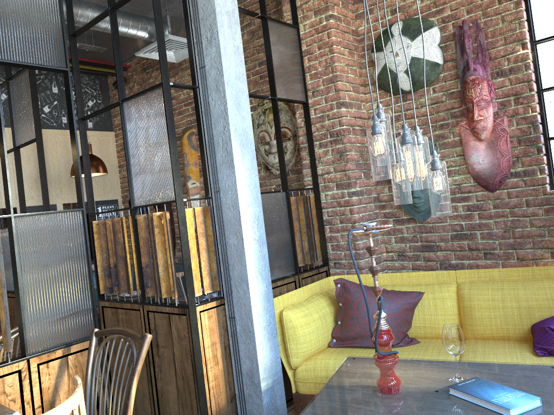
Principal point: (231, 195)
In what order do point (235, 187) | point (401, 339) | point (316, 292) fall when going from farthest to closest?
point (316, 292) > point (401, 339) > point (235, 187)

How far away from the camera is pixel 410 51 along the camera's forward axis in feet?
10.9

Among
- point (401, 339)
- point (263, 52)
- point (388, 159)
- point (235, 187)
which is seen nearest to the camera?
point (388, 159)

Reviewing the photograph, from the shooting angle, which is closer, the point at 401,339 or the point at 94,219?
the point at 401,339

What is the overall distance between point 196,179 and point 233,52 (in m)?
2.41

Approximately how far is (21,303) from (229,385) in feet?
4.42

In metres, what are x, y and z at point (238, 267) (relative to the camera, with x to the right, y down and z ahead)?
(0.04, 0.41, 2.70)

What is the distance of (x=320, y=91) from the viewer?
360 centimetres

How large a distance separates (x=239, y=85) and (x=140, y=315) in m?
1.52

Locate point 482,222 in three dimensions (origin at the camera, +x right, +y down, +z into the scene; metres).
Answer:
(1.69, 0.19, 3.21)

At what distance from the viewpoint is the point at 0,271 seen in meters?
1.93

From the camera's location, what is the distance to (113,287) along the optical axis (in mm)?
3128

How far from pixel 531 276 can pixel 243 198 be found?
1852mm

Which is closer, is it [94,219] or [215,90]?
[215,90]

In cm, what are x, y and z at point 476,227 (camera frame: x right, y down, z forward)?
(166, 22, 324)

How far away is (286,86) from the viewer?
3.52 meters

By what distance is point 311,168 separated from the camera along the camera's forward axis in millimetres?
3683

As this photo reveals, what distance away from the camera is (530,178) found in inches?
118

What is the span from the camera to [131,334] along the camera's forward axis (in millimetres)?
1862

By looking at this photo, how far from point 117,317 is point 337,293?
57.0 inches

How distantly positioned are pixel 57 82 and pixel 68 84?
379 centimetres

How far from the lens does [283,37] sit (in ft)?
11.7

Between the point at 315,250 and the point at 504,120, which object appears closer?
the point at 504,120
